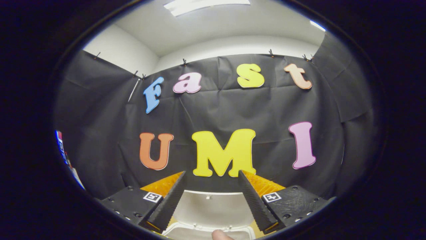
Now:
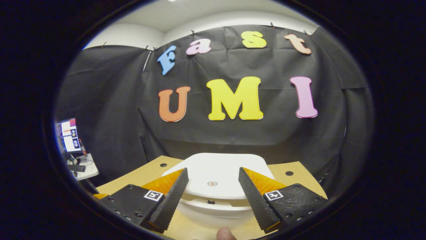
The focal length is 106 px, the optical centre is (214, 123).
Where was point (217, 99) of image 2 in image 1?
[203, 155]
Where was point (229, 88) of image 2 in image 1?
[218, 143]
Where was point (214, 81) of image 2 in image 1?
[201, 133]
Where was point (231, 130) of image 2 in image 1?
[219, 186]
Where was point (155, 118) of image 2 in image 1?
[136, 160]
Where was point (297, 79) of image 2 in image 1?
[296, 127]
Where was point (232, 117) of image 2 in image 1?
[220, 174]
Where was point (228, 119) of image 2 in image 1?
[216, 176]
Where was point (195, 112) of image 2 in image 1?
[179, 165]
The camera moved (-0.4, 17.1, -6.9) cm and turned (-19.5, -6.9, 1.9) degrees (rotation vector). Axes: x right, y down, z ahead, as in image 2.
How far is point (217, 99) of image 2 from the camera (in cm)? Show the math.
Same point in image 1: (203, 155)
Lens distortion: too large to triangulate
Estimated depth ≈ 66.7 cm
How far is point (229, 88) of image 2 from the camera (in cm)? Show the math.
Same point in image 1: (218, 143)
Lens distortion: too large to triangulate
Estimated depth ≈ 63.6 cm
